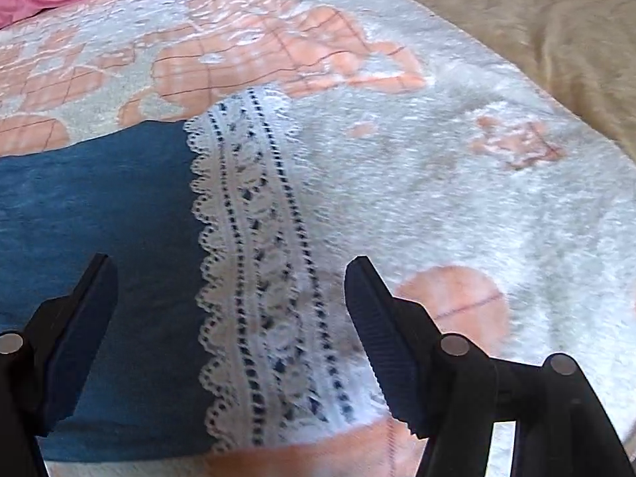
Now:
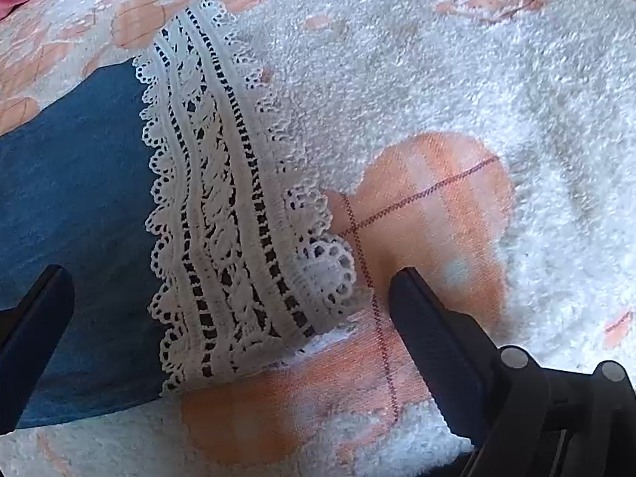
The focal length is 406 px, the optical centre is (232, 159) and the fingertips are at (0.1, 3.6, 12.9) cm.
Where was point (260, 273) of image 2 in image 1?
[319, 372]
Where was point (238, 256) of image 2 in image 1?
[298, 352]
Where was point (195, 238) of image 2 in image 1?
[251, 325]
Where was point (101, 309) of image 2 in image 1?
[145, 368]
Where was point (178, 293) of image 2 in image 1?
[230, 371]
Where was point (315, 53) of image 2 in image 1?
[362, 166]
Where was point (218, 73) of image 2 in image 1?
[279, 170]
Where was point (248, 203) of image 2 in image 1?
[309, 308]
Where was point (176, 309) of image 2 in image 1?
[228, 384]
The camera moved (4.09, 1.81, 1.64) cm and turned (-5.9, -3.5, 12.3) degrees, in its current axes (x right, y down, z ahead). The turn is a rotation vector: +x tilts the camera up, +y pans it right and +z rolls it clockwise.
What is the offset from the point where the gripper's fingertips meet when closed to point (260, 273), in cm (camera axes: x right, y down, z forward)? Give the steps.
In image 1: (319, 372)
Lens distortion: too large to triangulate
Estimated depth ≈ 11.5 cm
Right of the camera = (x - centre x) × depth / focal length = (260 - 232) × 11.5 / 406 = 0.8 cm
Down from the camera = (y - centre y) × depth / focal length = (273 - 159) × 11.5 / 406 = 3.2 cm
Offset = (right, down, depth) - fingertips = (0.8, 3.2, 11.5) - (0.1, 3.6, 12.9) = (0.7, -0.4, -1.4) cm
Is that point where the fingertips would close? yes
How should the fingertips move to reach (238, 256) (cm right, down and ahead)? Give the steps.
In image 1: (298, 352)
Lens distortion: too large to triangulate
Estimated depth ≈ 12.3 cm
Right of the camera = (x - centre x) × depth / focal length = (238 - 232) × 12.3 / 406 = 0.2 cm
Down from the camera = (y - centre y) × depth / focal length = (256 - 159) × 12.3 / 406 = 2.9 cm
Offset = (right, down, depth) - fingertips = (0.2, 2.9, 12.3) - (0.1, 3.6, 12.9) = (0.1, -0.7, -0.6) cm
Is that point where the fingertips would close? yes
